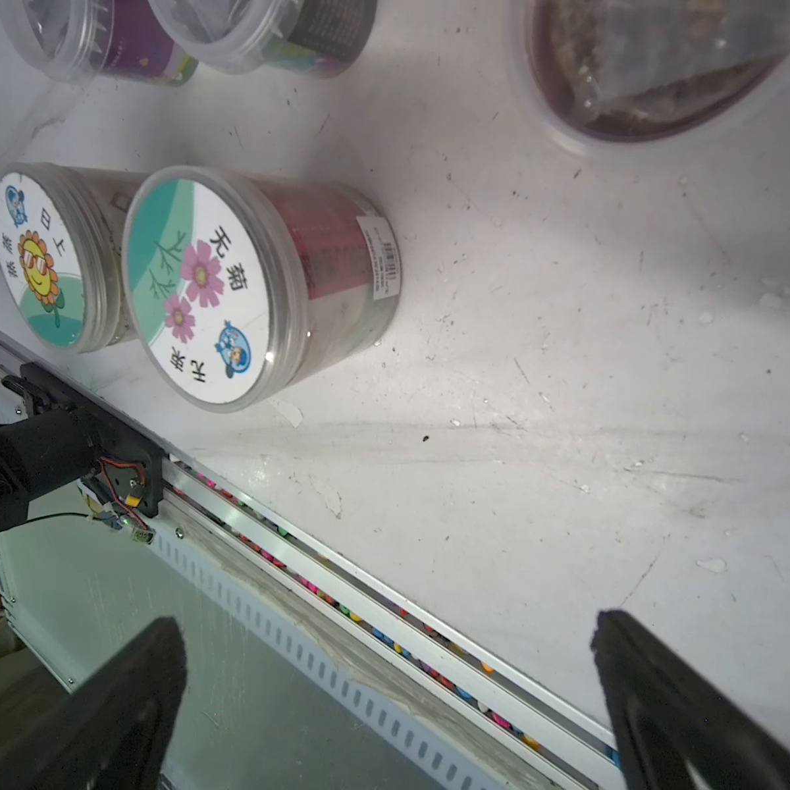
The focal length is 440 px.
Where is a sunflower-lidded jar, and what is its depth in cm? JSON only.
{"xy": [61, 209], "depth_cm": 19.0}
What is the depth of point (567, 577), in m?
0.217
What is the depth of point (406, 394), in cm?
23.2
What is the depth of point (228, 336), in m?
0.158
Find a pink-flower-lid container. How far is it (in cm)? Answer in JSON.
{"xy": [259, 264], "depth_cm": 14.2}
